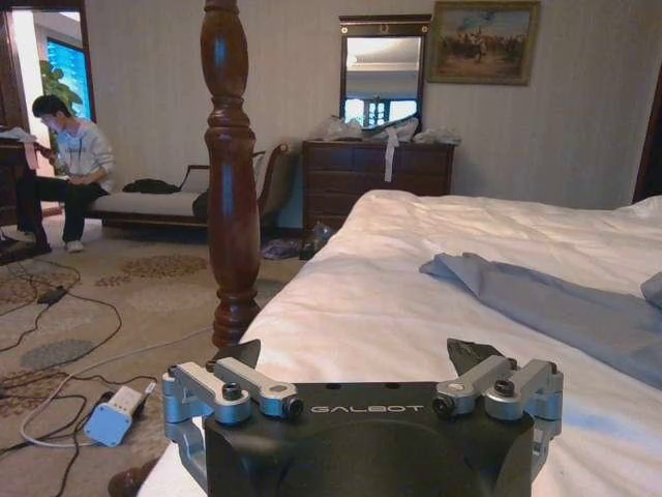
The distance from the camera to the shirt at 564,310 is 0.45 m.
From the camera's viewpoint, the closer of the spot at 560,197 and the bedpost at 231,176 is the bedpost at 231,176.
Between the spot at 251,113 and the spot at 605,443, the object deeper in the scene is the spot at 251,113.
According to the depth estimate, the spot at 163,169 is 3.92 m from the camera.
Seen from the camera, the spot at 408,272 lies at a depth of 0.60 m.
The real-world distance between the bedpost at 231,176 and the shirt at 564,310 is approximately 0.55 m.
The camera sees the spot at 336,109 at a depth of 3.57 m.
